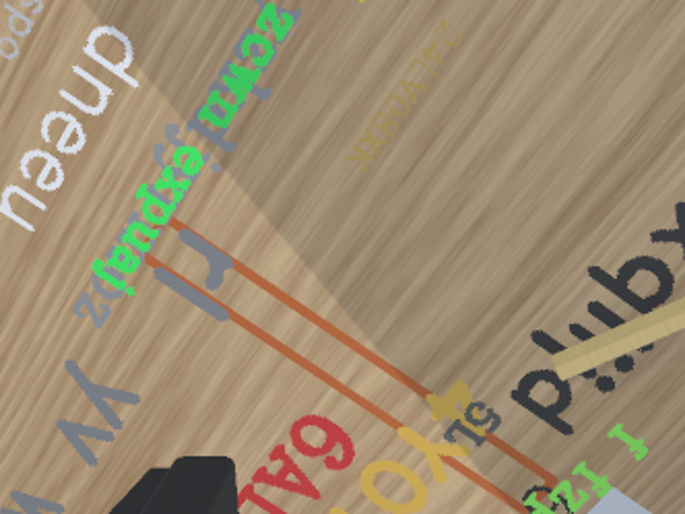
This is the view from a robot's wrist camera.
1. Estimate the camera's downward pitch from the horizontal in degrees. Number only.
66
